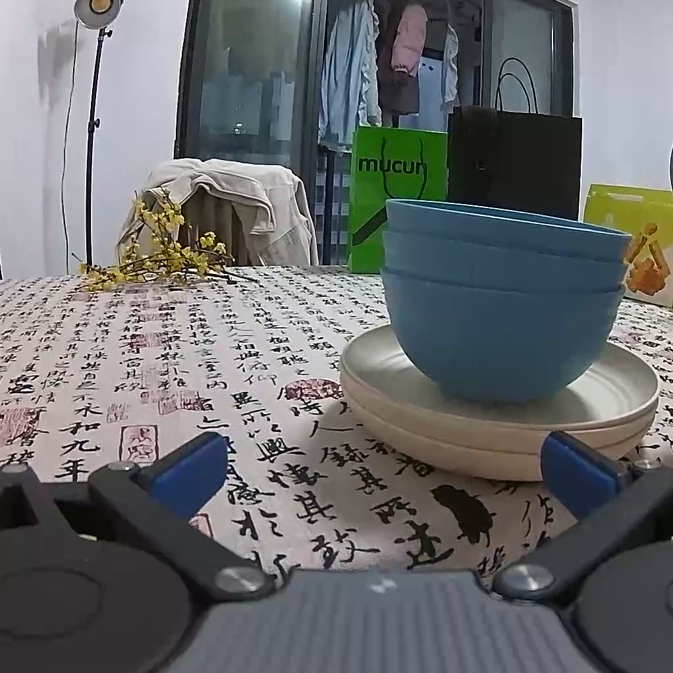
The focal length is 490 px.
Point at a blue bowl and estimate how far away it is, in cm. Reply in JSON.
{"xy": [483, 344], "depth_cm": 25.4}
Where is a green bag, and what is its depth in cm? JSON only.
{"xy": [396, 162], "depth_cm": 89.7}
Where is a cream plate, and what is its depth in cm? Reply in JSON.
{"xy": [612, 403], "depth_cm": 29.3}
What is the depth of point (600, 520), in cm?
7.4
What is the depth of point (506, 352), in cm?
25.4
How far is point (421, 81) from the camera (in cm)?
331.5
